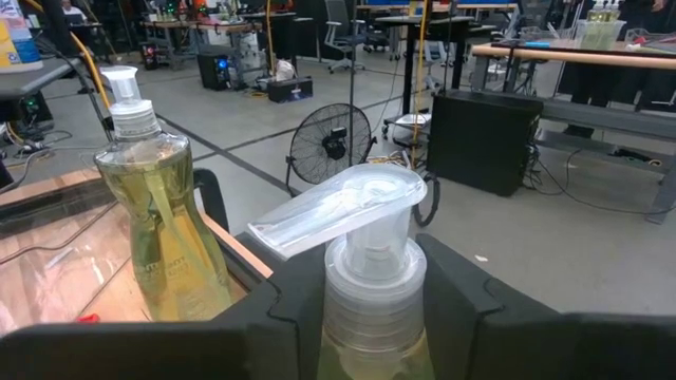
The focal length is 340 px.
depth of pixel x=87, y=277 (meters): 0.40
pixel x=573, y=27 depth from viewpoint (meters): 2.07
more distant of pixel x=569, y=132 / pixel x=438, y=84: pixel x=438, y=84
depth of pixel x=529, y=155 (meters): 2.06
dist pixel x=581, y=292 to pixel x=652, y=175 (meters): 1.51
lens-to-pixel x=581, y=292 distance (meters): 1.45
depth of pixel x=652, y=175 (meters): 2.31
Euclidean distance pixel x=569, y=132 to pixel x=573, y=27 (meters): 0.65
